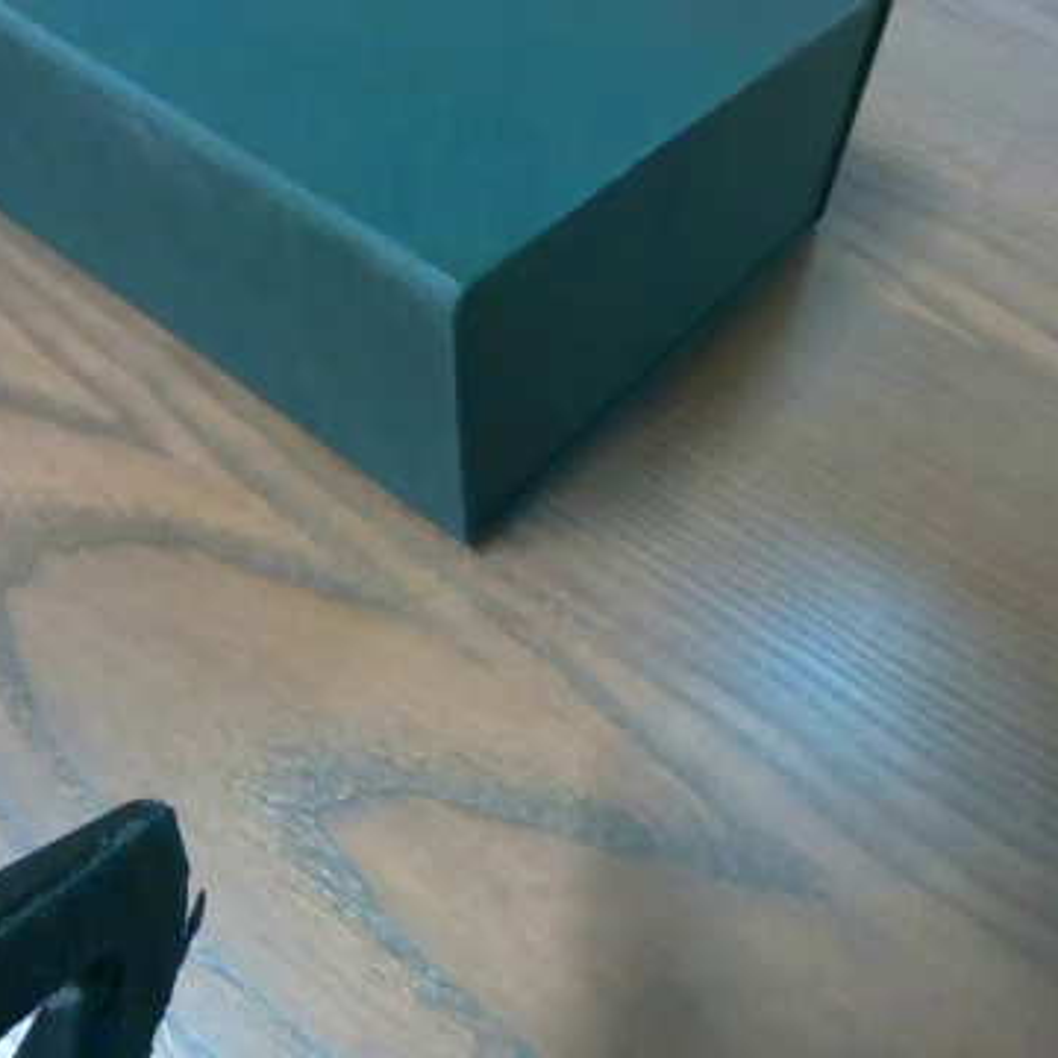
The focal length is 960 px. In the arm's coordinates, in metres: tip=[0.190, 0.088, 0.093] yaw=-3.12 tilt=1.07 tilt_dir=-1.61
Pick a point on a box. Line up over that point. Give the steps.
Box: at (439, 201)
Where the gripper would land: (579, 1043)
Offset right in the picture ≈ -0.036 m
Offset up in the picture ≈ 0.130 m
Picture right, in the arm's axes = (cos(yaw), sin(yaw)) = (cos(-3.12), sin(-3.12)) = (-1.000, -0.022)
Picture up, in the arm's axes = (-sin(yaw), cos(yaw)) = (0.022, -1.000)
Move = offset right * picture right + offset up * picture up = -0.036 * (-1.000, -0.022) + 0.130 * (0.022, -1.000) = (0.039, -0.129) m
Target = tip + move = (0.190, 0.088) + (0.039, -0.129) = (0.229, -0.041) m
Distance to move = sqrt(0.039^2 + (-0.129)^2) = 0.135 m
Lined up already (within 0.02 m)? 0.135 >= 0.02, so no
